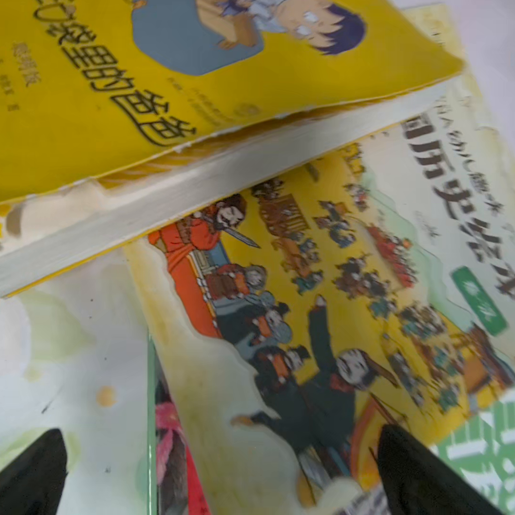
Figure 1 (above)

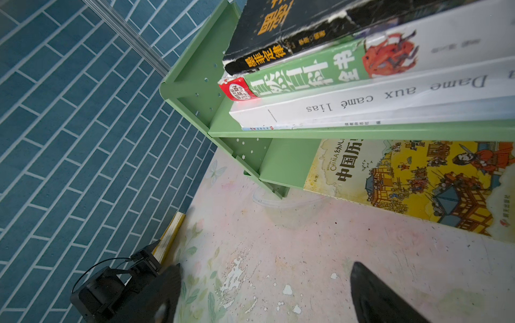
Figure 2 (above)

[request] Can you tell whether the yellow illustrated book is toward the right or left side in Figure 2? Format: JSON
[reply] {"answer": "right"}
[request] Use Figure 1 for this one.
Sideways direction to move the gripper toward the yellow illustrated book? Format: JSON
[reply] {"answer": "left"}
